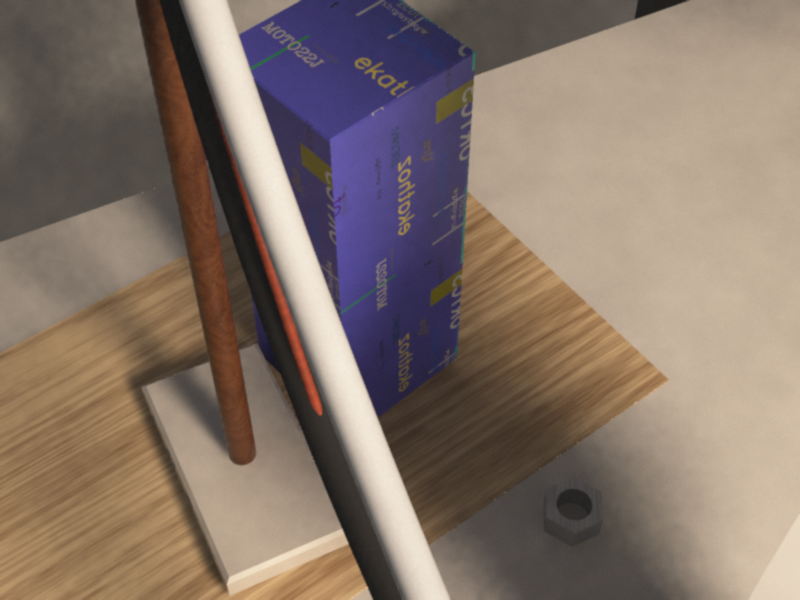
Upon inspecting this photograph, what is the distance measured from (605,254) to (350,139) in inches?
10.40

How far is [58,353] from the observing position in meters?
0.646

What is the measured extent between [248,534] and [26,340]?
0.174m

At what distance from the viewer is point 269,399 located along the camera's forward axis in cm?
61.1

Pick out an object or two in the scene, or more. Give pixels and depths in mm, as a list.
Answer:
- box (375,173): 487 mm

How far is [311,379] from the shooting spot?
0.375m

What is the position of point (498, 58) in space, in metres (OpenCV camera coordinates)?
(0.096, -0.236, 1.226)

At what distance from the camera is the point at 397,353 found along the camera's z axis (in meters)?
0.594

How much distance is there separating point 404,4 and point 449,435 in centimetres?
21.8

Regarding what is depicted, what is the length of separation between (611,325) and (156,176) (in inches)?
23.04

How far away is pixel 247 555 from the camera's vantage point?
22.03 inches

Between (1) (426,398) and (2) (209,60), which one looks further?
(1) (426,398)

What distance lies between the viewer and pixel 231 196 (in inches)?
14.45

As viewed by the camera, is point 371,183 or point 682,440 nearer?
point 371,183

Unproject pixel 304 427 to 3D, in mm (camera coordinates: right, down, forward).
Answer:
(-29, 38, 378)

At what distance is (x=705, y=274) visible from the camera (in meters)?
0.680

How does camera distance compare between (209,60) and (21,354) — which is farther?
(21,354)

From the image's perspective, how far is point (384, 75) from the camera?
475 millimetres
